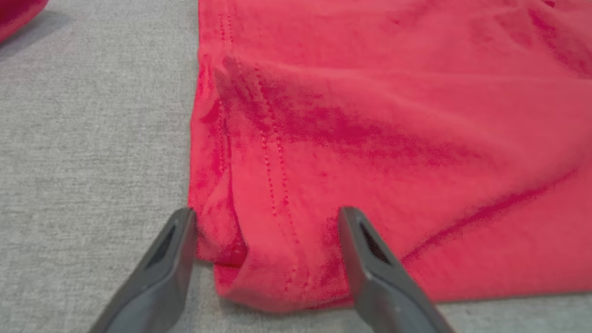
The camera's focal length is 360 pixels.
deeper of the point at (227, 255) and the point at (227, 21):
the point at (227, 21)
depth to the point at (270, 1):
197 millimetres
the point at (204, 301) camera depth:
98 millimetres
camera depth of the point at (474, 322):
103 millimetres
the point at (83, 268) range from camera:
100 millimetres
